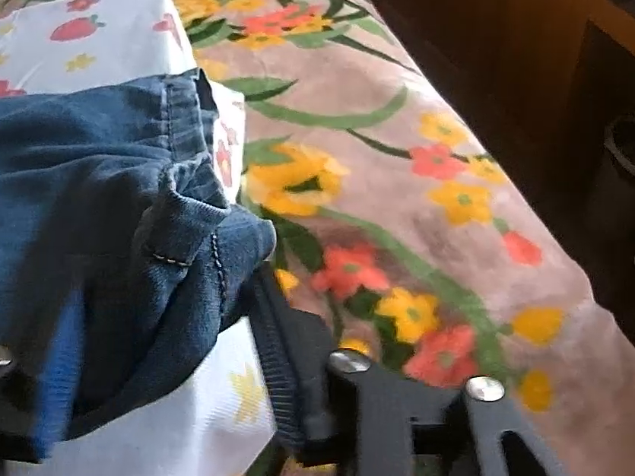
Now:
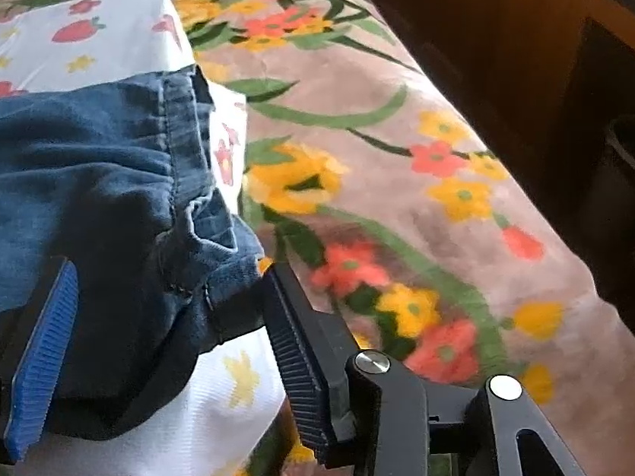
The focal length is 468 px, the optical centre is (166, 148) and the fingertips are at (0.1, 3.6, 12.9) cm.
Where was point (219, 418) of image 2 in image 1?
[224, 435]
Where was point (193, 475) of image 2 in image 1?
out of view
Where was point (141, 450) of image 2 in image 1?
[147, 471]
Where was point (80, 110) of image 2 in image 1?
[80, 112]
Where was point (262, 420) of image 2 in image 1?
[265, 433]
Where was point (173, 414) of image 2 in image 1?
[179, 434]
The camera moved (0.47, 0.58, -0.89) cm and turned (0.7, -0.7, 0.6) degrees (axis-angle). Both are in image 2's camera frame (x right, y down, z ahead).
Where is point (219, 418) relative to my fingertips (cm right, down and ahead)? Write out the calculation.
Match in image 1: (224, 435)
Lens distortion: too large to triangulate
Depth by eye ≈ 16.8 cm
Right of the camera ≈ 2.2 cm
Down from the camera ≈ 11.1 cm
From the fingertips = (right, down, depth) - fingertips = (2.2, 11.1, 16.8) - (0.1, 3.6, 12.9) = (2.1, 7.5, 3.9) cm
Is that point where the fingertips would close? no
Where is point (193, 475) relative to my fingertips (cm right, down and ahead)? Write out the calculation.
Match in image 1: out of view, so can't triangulate
Depth by eye ≈ 14.9 cm
Right of the camera ≈ 1.0 cm
Down from the camera ≈ 12.7 cm
From the fingertips = (right, down, depth) - fingertips = (1.0, 12.7, 14.9) - (0.1, 3.6, 12.9) = (0.9, 9.1, 2.0) cm
Is that point where the fingertips would close? no
